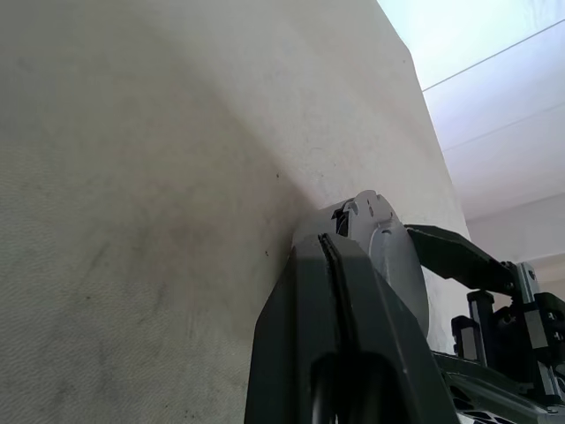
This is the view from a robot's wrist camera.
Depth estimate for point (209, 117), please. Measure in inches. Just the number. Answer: 6.2
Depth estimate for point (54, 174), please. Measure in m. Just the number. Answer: 0.096
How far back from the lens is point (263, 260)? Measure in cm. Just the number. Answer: 15.7
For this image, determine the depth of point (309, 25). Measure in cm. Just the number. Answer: 30.5
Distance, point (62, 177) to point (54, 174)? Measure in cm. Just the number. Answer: 0.2
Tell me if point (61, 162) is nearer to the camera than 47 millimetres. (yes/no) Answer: no
